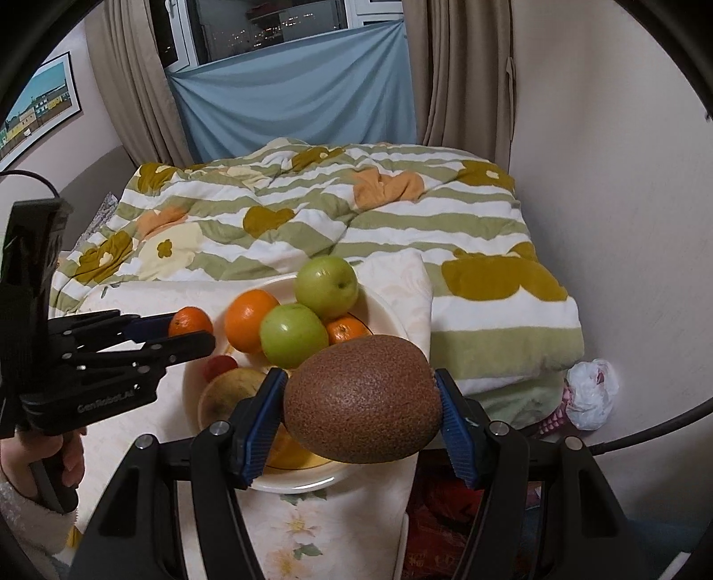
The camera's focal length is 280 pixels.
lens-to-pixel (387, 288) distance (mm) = 281
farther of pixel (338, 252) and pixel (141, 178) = pixel (141, 178)
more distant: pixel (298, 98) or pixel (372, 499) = pixel (298, 98)
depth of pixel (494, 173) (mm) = 790
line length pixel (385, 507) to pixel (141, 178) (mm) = 1407
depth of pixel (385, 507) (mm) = 153
